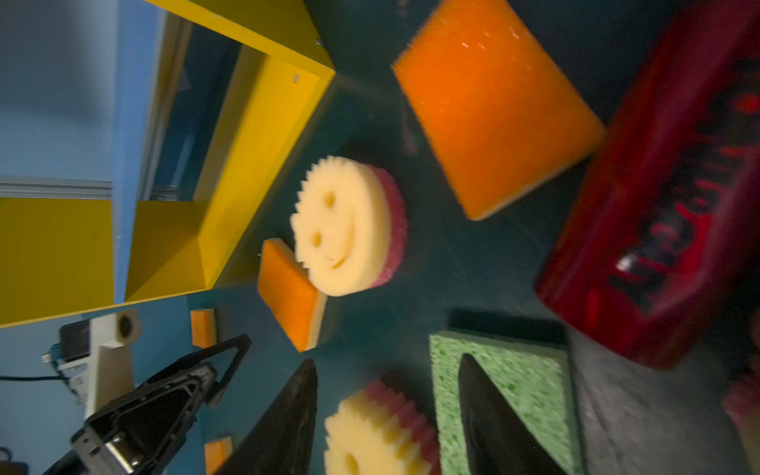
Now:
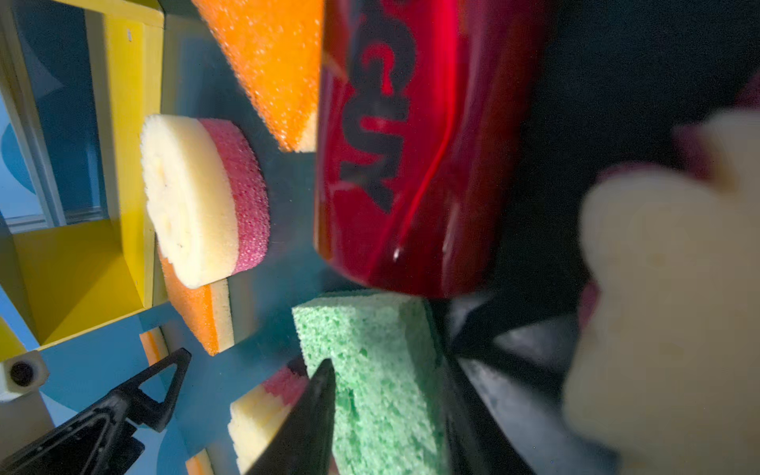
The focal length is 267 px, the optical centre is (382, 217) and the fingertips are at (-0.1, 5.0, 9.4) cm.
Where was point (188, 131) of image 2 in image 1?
[368, 177]
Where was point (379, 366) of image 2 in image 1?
[526, 402]
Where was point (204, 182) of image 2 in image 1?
[378, 219]
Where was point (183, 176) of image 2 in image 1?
[365, 212]
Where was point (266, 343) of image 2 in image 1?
[360, 354]
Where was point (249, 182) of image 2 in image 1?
[400, 223]
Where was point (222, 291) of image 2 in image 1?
[323, 298]
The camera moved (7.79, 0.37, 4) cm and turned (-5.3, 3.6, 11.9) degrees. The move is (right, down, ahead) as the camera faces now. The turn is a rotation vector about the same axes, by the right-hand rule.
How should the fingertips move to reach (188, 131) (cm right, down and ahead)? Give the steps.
Same point in image 1: (368, 177)
Lens distortion: small
Without the rotation = (368, 177) rotated by (5.3, -3.6, -11.9) degrees = (340, 157)
Shift in x = 340 - 188 = 152 px
Pixels from centre = 340 - 382 = -42 px
Depth = (focal length * move right - pixels from centre * move ahead) / shift = (267 * 7.79 - (-42) * 4) / 152 = (2079.93 - (-168)) / 152 = 2247.93 / 152 = 14.8 cm
Right of the camera ≈ -10.8 cm
Down from the camera ≈ -4.4 cm
Offset = (right, down, depth) - fingertips = (-10.8, -4.4, 14.8) - (-0.1, 5.0, 9.4) = (-10.7, -9.4, 5.4) cm
Would the fingertips close on that exact spot? no
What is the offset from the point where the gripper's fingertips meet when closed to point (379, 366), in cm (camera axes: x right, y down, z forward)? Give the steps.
Same point in image 1: (526, 402)
Lens distortion: small
Without the rotation = (526, 402) rotated by (5.3, -3.6, -11.9) degrees = (528, 334)
Shift in x = 528 - 379 = 149 px
Pixels from centre = 528 - 382 = 146 px
Depth = (focal length * move right - pixels from centre * move ahead) / shift = (267 * 7.79 - 146 * 4) / 149 = (2079.93 - 584) / 149 = 1495.93 / 149 = 10.0 cm
Right of the camera ≈ -0.1 cm
Down from the camera ≈ 5.2 cm
Offset = (right, down, depth) - fingertips = (-0.1, 5.2, 10.0) - (-0.1, 5.0, 9.4) = (0.0, 0.2, 0.6) cm
Would the fingertips close on that exact spot? yes
